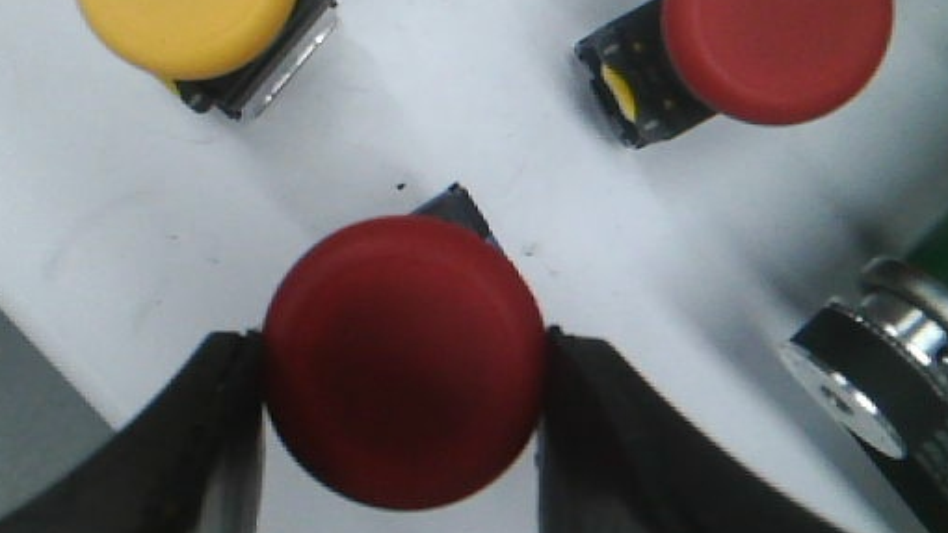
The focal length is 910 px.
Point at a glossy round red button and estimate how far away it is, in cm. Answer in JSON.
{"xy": [406, 329], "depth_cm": 11.9}
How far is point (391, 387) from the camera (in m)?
0.119
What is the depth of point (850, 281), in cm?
23.1
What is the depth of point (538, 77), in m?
0.230
